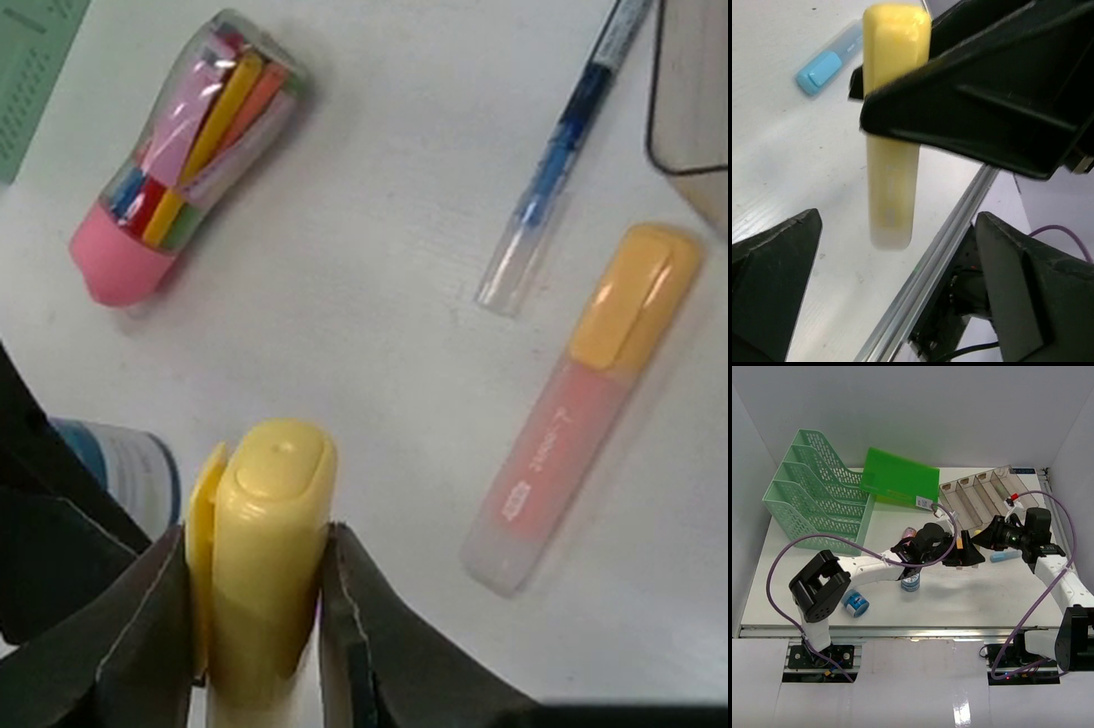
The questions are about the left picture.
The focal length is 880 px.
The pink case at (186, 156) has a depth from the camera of 35.0 cm.
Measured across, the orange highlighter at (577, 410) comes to 2.5 cm.
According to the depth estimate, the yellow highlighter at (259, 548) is 11.2 cm from the camera.
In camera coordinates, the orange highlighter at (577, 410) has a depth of 26.4 cm.
